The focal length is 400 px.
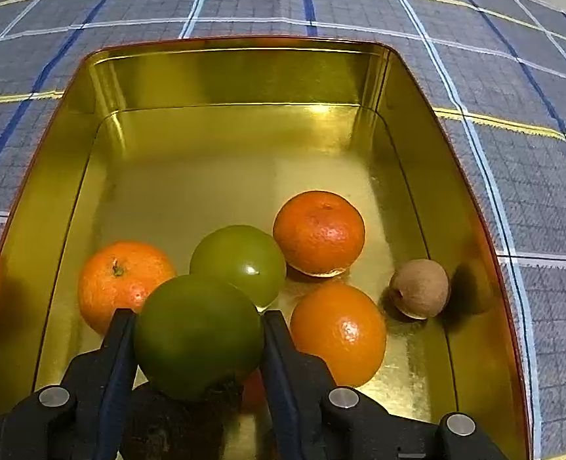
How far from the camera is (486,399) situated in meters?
0.126

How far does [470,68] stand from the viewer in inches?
11.67

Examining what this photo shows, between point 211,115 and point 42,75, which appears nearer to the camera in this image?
point 211,115

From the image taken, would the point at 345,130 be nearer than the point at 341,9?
Yes

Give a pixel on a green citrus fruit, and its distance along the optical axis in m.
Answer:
(197, 334), 0.096 m

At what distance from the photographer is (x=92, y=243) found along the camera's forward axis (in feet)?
0.580

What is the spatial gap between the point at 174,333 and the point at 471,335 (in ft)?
0.375

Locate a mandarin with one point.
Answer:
[122, 285]

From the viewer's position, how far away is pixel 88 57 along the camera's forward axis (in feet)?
0.607

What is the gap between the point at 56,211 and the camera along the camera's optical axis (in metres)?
0.164

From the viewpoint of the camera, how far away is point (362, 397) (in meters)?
0.081

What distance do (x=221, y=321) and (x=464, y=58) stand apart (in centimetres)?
32.2

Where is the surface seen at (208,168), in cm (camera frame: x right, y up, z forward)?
(-3.9, 3.2, 20.9)

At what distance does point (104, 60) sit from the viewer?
19.3 cm

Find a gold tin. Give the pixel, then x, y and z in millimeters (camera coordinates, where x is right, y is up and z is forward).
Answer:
(233,85), at (-27, 85, 225)

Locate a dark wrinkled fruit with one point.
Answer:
(175, 434)

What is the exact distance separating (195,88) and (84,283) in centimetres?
13.8

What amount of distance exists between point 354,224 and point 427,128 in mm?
63

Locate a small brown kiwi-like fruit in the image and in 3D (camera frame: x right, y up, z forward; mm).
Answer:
(420, 288), at (56, -23, 155)

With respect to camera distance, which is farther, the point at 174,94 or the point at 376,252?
the point at 174,94

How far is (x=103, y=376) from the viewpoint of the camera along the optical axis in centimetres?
7.9

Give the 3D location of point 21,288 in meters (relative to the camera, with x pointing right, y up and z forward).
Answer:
(-0.099, -0.024, 0.130)
